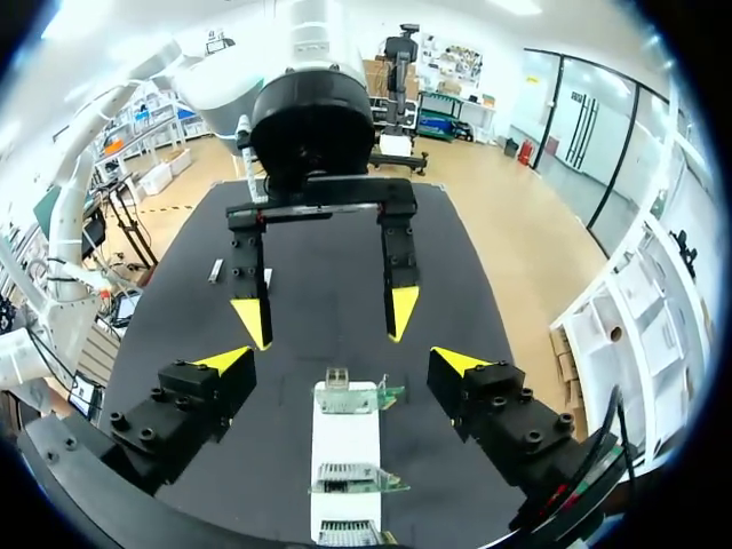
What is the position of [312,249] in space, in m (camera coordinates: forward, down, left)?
(0.449, -0.030, 0.070)

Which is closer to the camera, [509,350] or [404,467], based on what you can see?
[404,467]

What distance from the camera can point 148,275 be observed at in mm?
1288

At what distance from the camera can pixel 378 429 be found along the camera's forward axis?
0.795 ft

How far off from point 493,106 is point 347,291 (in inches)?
189.97

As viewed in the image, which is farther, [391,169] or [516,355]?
[391,169]

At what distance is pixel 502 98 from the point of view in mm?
3005

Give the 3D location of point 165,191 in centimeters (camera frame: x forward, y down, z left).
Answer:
(217.7, -90.0, 222.5)

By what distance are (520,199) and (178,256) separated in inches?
118.10

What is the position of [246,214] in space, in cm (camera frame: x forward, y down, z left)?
(15.8, -3.7, 7.4)

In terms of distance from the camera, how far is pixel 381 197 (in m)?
0.160

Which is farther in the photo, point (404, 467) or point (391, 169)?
point (391, 169)

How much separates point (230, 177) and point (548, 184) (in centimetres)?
440.2

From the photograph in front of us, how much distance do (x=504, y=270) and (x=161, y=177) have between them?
3.678m

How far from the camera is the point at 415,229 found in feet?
1.651

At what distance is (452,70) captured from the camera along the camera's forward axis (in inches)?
108.83

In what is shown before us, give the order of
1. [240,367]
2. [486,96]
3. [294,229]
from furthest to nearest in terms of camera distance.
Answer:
[486,96] → [294,229] → [240,367]

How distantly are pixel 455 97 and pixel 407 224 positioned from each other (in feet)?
13.830

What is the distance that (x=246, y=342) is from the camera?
0.319 metres

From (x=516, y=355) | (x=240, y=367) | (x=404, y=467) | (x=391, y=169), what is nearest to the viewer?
(x=240, y=367)

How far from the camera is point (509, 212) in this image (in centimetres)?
195.9

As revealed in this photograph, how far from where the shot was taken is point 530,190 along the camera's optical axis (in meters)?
2.389

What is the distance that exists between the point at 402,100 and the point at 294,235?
6.889 feet
